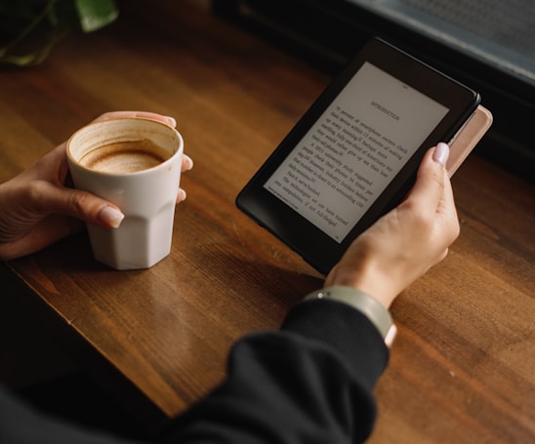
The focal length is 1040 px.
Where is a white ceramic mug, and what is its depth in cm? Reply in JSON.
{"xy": [129, 187], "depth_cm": 72.5}
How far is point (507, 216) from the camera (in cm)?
90.3
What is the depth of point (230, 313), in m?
0.769
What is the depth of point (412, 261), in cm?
72.8
